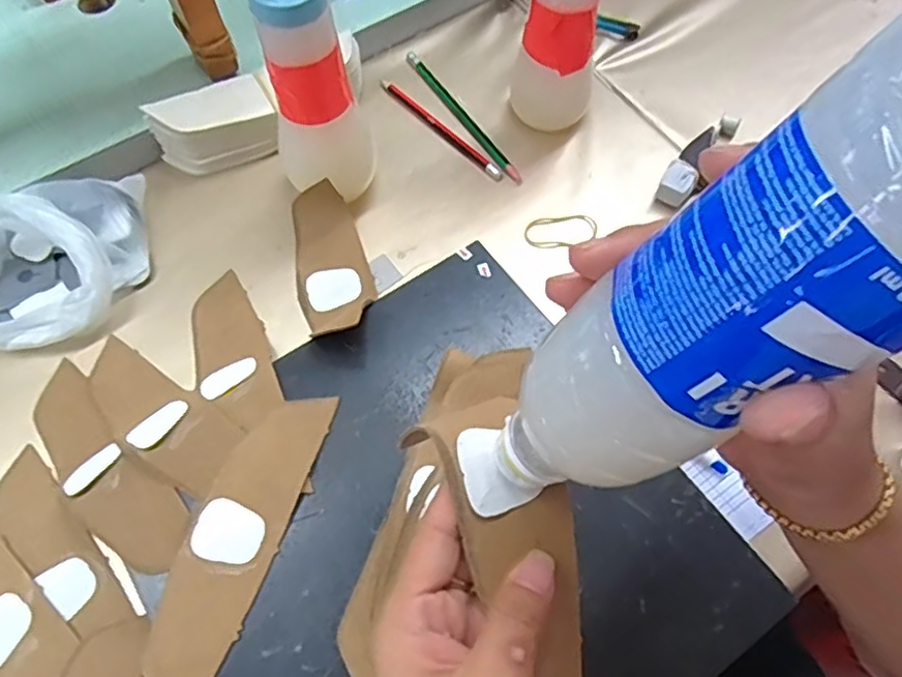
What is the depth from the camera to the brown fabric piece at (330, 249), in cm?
48.6
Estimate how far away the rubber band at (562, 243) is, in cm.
51.0
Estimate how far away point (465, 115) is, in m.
0.560
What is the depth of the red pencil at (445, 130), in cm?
55.2
